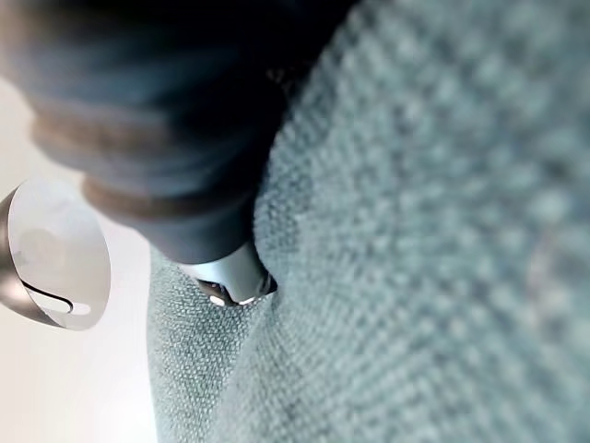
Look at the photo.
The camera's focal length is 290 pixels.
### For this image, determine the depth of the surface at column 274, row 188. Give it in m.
0.071

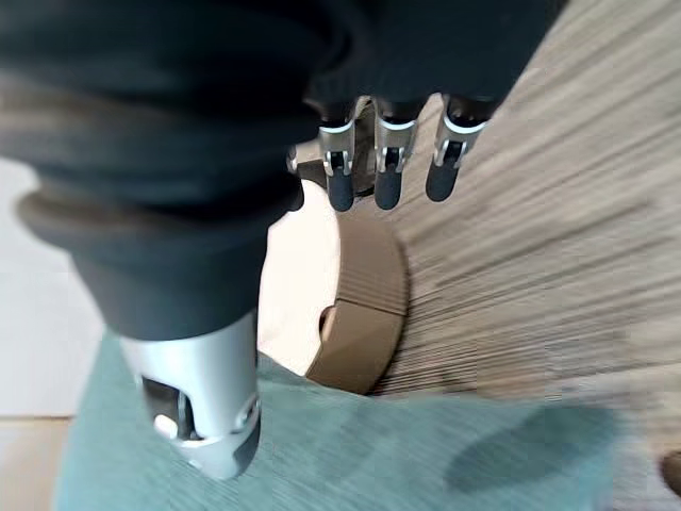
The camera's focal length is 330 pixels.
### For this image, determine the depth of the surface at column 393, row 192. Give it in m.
0.178

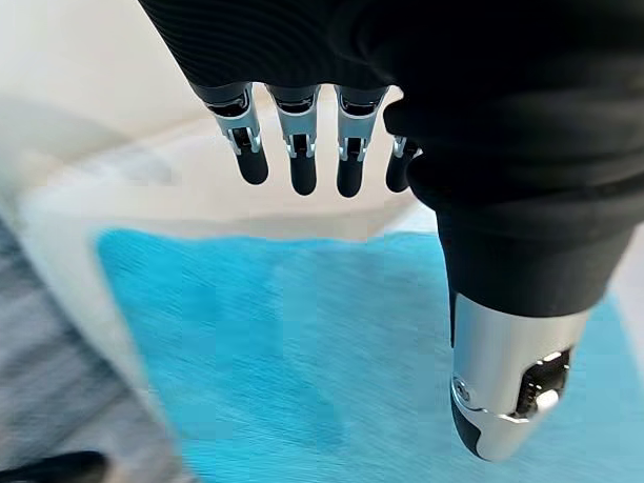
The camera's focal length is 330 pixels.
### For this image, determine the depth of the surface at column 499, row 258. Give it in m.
0.056

